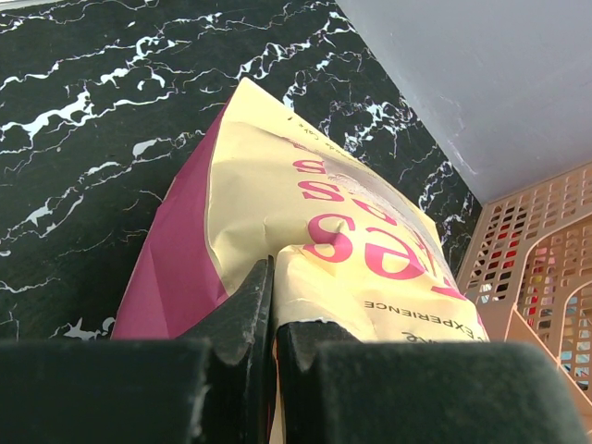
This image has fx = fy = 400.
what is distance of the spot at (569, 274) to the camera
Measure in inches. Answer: about 20.4 inches
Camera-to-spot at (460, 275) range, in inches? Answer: about 21.0 inches
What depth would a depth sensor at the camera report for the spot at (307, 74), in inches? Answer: about 19.9 inches
